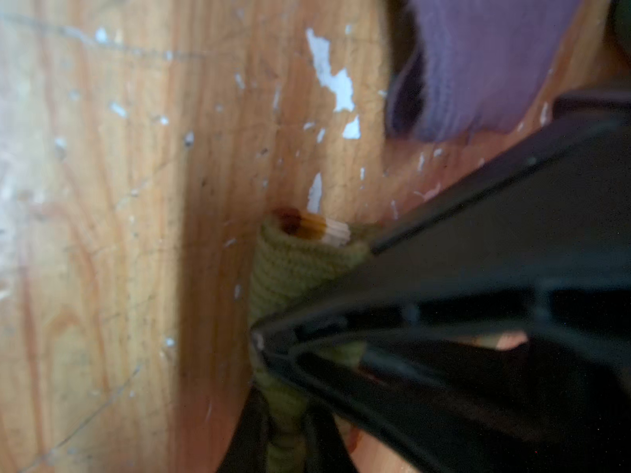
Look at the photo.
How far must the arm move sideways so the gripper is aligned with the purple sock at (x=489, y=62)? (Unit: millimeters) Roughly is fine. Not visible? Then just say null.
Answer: right by 60 millimetres
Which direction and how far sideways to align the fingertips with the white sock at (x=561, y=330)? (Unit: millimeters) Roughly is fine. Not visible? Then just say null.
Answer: null
